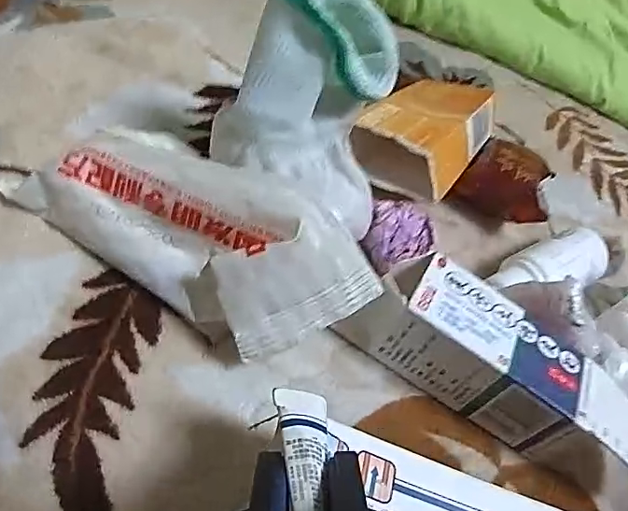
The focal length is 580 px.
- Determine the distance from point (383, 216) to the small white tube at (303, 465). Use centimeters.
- 12.7 cm
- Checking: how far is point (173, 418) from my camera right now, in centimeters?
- 15.4 cm
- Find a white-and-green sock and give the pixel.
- (313, 73)
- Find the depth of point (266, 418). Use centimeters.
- 16.6 cm
